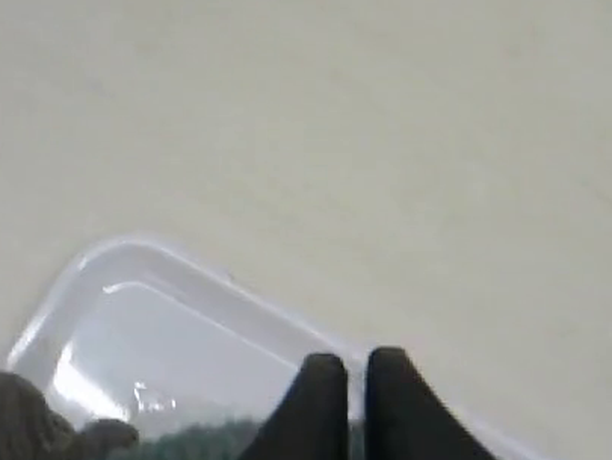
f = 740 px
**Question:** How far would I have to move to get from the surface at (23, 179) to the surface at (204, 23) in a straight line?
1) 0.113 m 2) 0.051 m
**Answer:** 1)

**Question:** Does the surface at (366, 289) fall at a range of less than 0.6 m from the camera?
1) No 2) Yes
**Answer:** 2)

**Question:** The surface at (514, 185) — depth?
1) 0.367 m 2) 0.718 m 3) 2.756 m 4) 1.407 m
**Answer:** 1)

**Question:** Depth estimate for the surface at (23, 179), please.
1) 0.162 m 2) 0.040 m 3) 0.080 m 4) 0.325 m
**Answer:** 4)

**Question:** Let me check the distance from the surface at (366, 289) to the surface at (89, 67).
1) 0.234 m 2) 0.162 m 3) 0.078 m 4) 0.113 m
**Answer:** 2)

